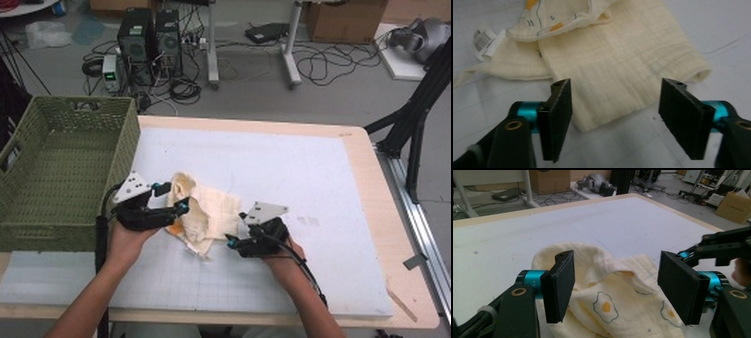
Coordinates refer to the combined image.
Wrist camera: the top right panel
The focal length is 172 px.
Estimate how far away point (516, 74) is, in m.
0.131
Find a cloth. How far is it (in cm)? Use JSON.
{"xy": [617, 62], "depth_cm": 13.4}
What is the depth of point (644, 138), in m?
0.117
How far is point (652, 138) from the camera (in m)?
0.117
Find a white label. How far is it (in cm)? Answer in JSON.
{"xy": [486, 41], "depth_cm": 14.8}
